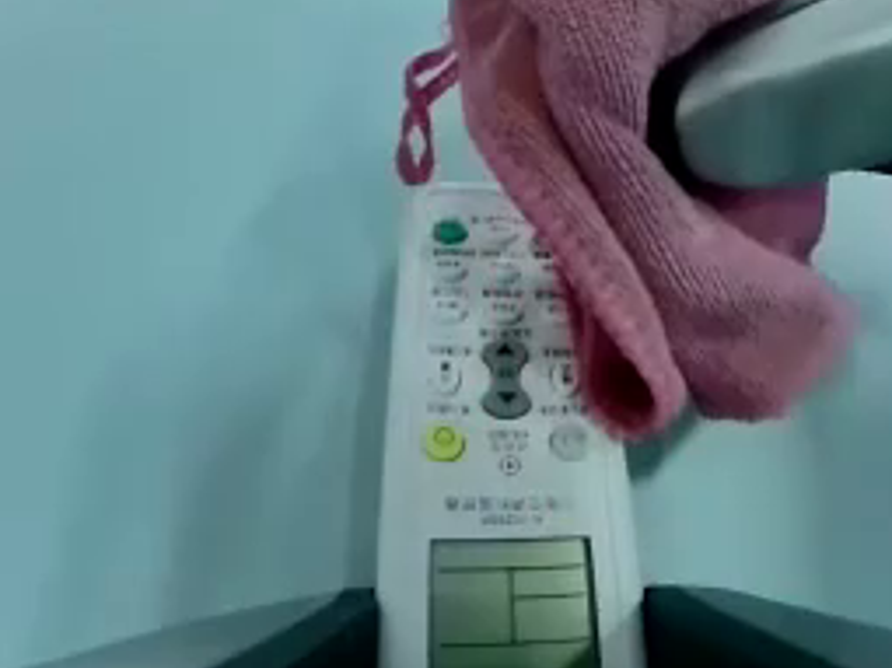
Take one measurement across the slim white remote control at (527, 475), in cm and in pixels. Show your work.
True span: about 4.6 cm
Endpoints: (382, 481), (627, 472)
Span in the image = sqrt((627 - 382)^2 + (481 - 472)^2) = 245 px
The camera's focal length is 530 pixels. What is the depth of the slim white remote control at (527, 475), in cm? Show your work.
Depth = focal length * true span / span in the image = 530 * 4.6 / 245 = 10.0 cm
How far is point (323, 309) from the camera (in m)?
0.130
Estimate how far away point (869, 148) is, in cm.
9.2
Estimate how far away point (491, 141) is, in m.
0.105
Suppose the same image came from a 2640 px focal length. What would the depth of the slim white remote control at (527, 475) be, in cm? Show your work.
Depth = focal length * true span / span in the image = 2640 * 4.6 / 245 = 49.6 cm
